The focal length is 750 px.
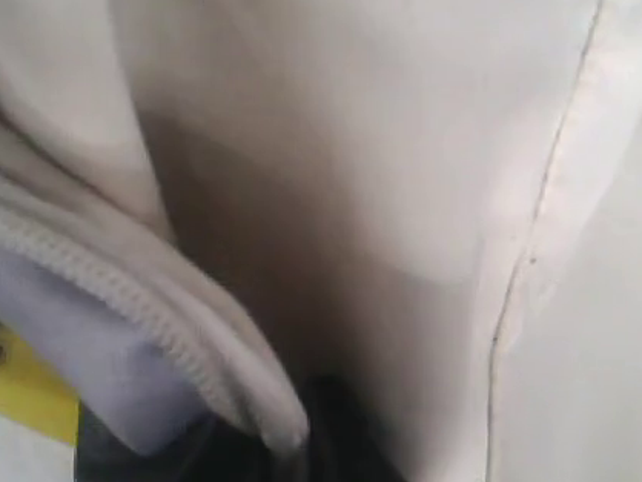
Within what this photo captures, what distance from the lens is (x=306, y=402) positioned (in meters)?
0.105

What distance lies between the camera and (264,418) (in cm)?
9.8

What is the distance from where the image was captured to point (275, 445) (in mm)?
96

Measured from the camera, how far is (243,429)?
0.316 ft

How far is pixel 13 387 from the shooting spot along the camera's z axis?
154mm
